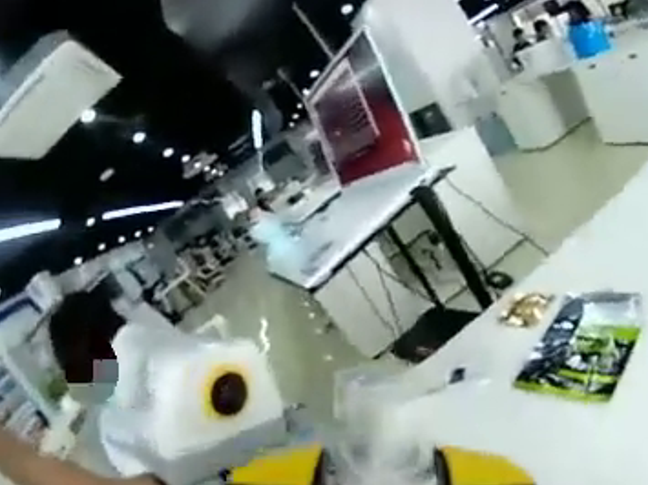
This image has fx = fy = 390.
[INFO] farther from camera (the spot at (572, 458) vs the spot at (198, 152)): The spot at (198, 152).
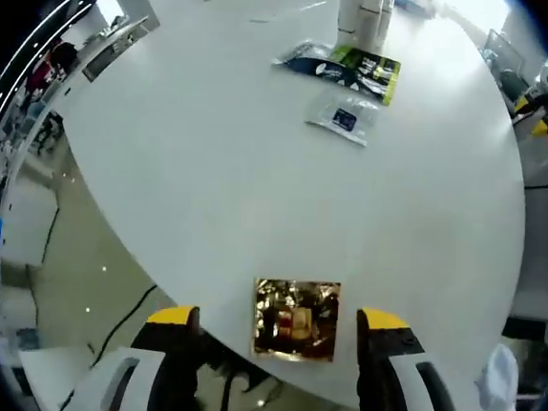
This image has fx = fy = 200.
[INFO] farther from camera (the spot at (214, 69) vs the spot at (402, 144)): The spot at (214, 69).
